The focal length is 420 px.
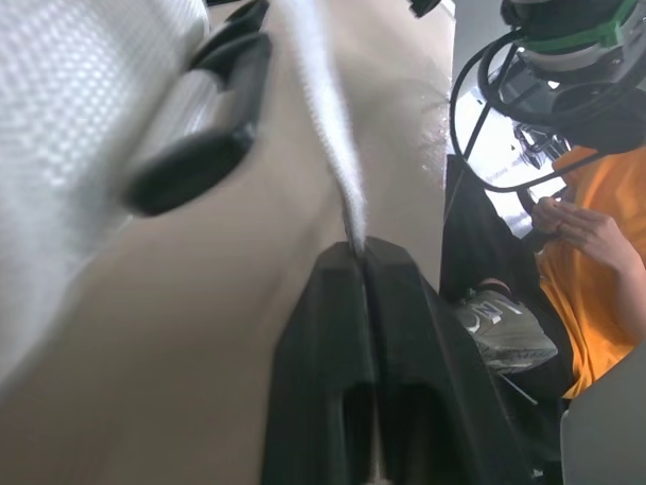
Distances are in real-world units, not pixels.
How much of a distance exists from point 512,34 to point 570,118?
0.063m

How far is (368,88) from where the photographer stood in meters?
0.271

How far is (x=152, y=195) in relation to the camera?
0.229 feet

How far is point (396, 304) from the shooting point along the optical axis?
0.220 feet

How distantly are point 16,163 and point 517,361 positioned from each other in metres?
0.700

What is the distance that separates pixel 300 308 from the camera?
0.069 m

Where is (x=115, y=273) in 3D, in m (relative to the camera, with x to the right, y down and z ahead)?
(-0.047, 0.007, 0.093)

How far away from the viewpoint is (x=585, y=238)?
765 millimetres

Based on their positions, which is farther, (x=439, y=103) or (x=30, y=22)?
(x=439, y=103)

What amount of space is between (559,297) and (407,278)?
2.869ft

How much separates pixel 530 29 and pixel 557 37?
14 millimetres

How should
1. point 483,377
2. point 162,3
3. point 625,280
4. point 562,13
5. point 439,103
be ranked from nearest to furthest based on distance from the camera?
1. point 483,377
2. point 162,3
3. point 562,13
4. point 439,103
5. point 625,280

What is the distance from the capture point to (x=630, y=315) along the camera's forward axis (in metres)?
0.749

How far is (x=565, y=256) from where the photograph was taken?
32.93 inches

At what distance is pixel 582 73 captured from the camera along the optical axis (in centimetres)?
23.3

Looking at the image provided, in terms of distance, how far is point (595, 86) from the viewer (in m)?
0.238

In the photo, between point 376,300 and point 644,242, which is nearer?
point 376,300

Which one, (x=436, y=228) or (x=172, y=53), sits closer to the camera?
(x=172, y=53)

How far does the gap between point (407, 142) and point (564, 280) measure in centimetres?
71.4

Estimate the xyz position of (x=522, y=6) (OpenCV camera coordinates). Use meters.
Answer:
(0.106, -0.125, 0.218)

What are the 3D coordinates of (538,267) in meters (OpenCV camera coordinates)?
(0.449, 0.053, 0.868)

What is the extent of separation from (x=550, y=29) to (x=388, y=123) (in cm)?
9.8

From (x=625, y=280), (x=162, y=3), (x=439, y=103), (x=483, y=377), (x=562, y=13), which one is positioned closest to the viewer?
(x=483, y=377)
